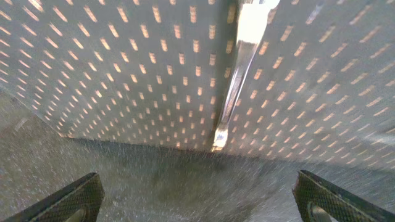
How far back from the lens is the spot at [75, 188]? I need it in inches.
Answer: Roughly 3.2 inches.
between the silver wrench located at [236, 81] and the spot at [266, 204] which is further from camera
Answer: The spot at [266, 204].
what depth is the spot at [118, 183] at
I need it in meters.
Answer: Roughly 0.292 meters.
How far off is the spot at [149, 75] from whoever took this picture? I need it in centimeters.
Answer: Roughly 19.6 centimeters.
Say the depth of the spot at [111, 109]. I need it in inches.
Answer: Roughly 10.0 inches.
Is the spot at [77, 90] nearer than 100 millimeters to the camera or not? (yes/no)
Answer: No.
